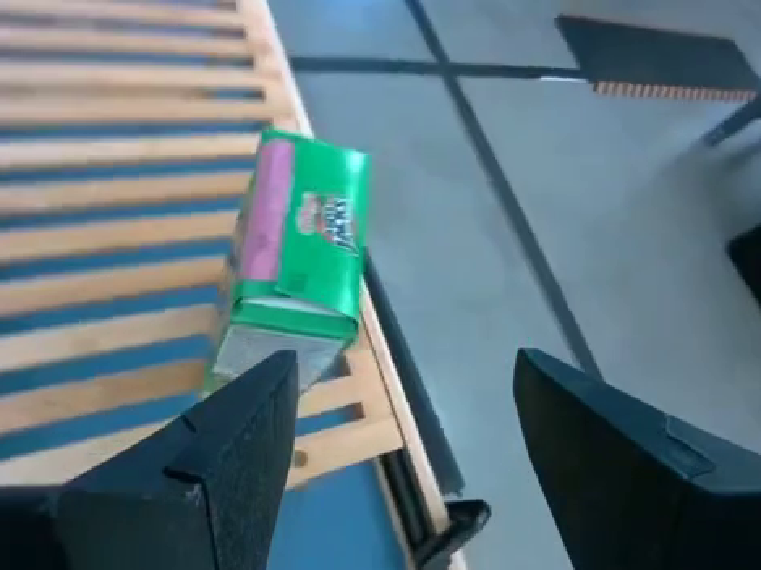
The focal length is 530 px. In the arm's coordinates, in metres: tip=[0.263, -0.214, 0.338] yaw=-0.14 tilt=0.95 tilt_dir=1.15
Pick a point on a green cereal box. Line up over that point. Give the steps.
Green cereal box: pixel (292, 290)
Going straight down, the gripper lands at: (261, 501)
Offset right in the image: about -0.020 m (measured in the arm's xy plane; from this camera angle, the point appears right of the landing spot)
Offset up in the image: about 0.040 m
Image right, in the arm's axes = (cos(yaw), sin(yaw)) = (cos(-0.14), sin(-0.14)) = (0.990, -0.140)
Image up, in the arm's axes = (-sin(yaw), cos(yaw)) = (0.140, 0.990)
Move = offset right * image right + offset up * image up = -0.020 * (0.990, -0.140) + 0.040 * (0.140, 0.990) = (-0.014, 0.042) m
New position = tip + move = (0.263, -0.214) + (-0.014, 0.042) = (0.249, -0.172) m
Distance to move = sqrt((-0.014)^2 + 0.042^2) = 0.044 m
Lined up before the move (within 0.02 m)? 0.044 >= 0.02, so no
